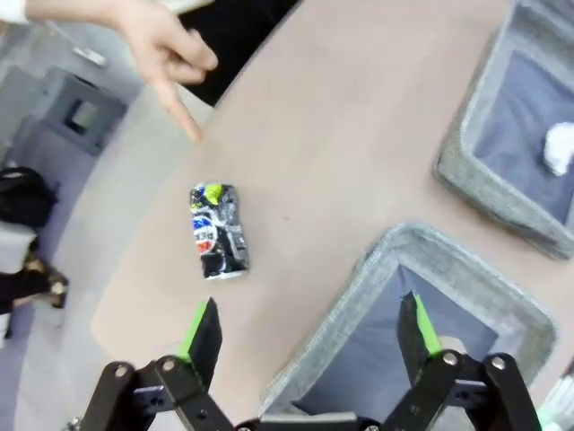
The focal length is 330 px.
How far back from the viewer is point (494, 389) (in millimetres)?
75

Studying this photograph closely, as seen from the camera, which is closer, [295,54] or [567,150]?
[567,150]

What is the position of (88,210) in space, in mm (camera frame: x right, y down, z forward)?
(-1109, -53, 1541)

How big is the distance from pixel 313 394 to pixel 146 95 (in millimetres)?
1687

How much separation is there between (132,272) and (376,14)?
0.507 metres

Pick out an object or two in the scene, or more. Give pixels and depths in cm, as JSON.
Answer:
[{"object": "dark printed can", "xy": [217, 230], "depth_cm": 35.6}]

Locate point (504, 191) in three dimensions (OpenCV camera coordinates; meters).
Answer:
(0.198, -0.026, 0.256)

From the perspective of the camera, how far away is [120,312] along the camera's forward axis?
16.29 inches

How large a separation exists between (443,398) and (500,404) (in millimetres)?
19

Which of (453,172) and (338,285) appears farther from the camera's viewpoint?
(338,285)

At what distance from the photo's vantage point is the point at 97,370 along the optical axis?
1408 millimetres

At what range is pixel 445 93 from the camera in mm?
360

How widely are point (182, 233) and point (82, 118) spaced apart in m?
1.500

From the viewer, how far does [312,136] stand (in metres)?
0.388

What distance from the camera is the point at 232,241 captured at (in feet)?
1.178

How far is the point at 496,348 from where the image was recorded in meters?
0.303

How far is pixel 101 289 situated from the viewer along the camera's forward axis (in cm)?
145.4

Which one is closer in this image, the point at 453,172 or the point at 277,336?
the point at 453,172
